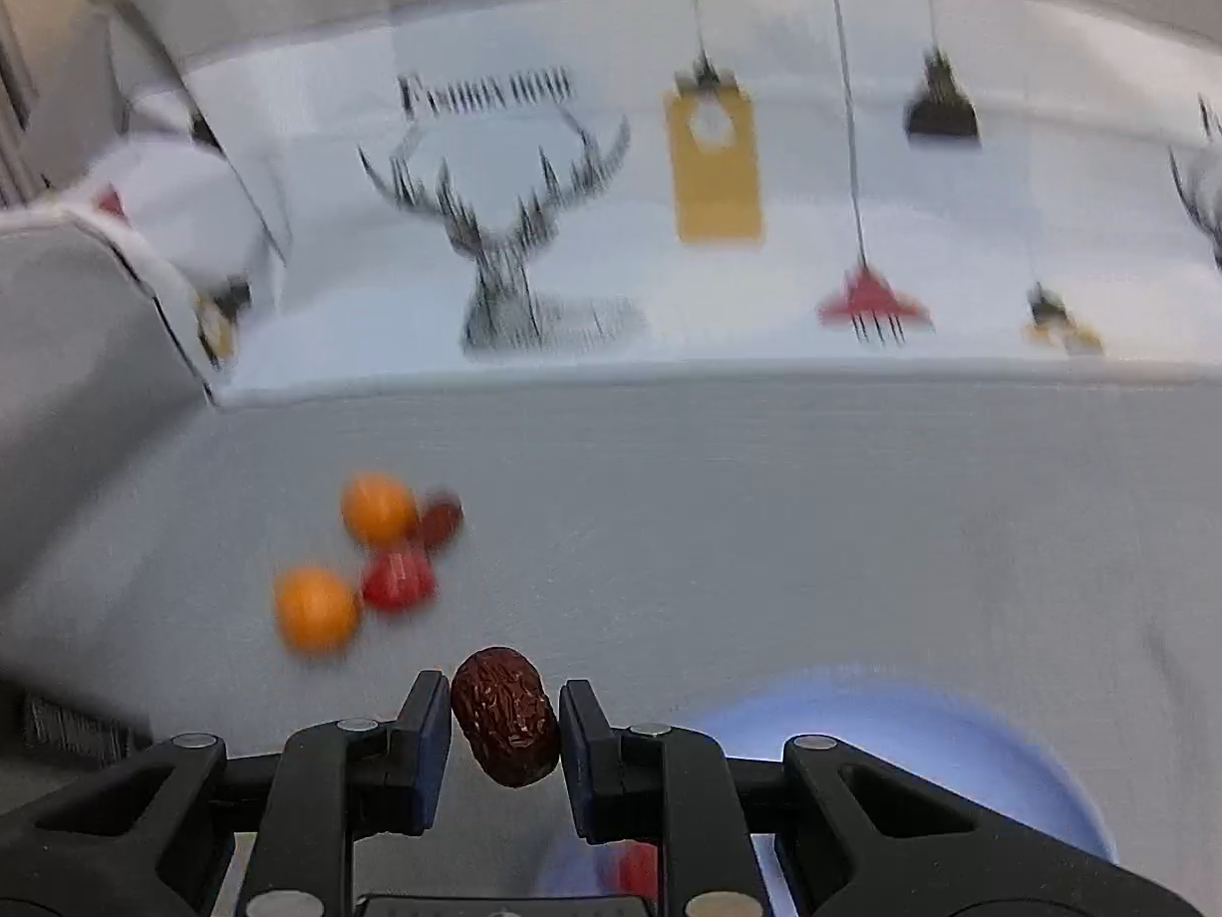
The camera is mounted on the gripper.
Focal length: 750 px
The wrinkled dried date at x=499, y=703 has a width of 0.016 meters.
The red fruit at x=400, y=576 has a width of 0.032 meters.
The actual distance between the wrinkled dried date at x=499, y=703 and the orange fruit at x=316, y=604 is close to 0.191 meters.
